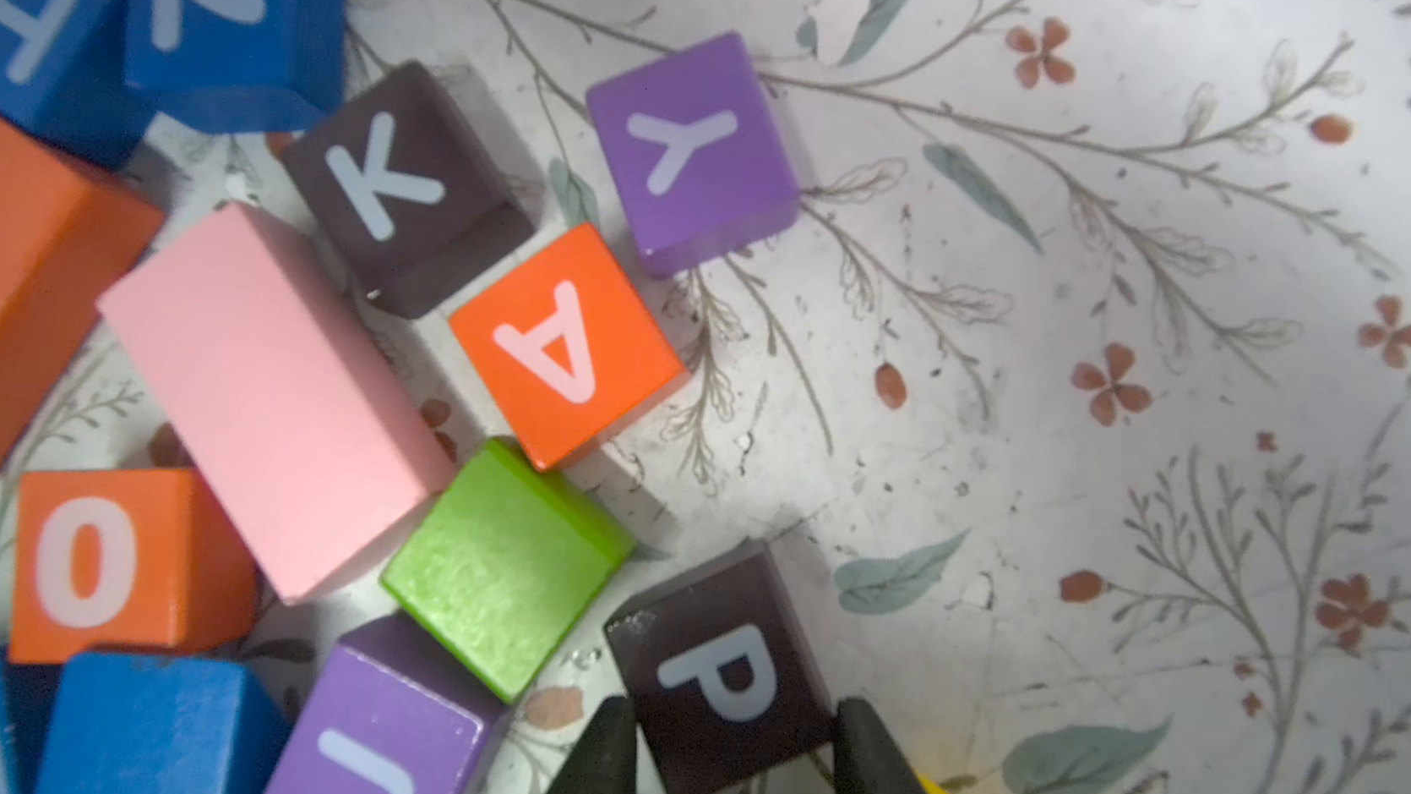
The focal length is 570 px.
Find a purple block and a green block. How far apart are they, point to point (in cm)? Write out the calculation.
Purple block: pixel (689, 134), depth ≈ 9.8 cm
Green block: pixel (514, 553), depth ≈ 9.4 cm
Offset in the image plane ≈ 7.2 cm
Depth offset = 9.8 - 9.4 = 0.4 cm
Distance = sqrt(offset in the image plane^2 + depth offset^2) = sqrt(7.2^2 + 0.4^2) = 7.2 cm
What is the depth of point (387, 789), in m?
0.09
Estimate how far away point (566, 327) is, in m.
0.10
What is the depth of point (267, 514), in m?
0.09
